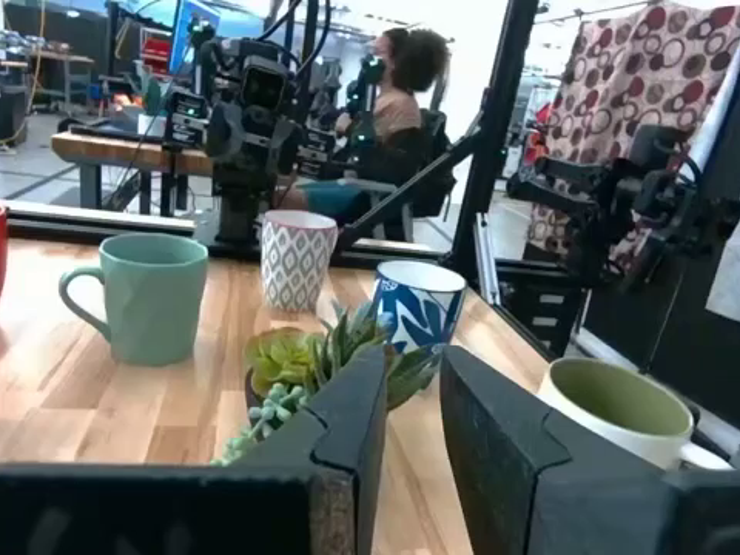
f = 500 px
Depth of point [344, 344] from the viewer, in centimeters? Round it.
The camera is 32 centimeters from point [344, 344].
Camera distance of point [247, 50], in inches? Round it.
24 inches or so.
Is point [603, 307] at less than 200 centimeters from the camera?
no
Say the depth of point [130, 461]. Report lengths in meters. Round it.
About 0.33 meters from the camera.
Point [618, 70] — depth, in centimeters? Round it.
Somewhere near 254 centimeters.
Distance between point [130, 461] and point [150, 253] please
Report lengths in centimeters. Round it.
My estimate is 21 centimeters.
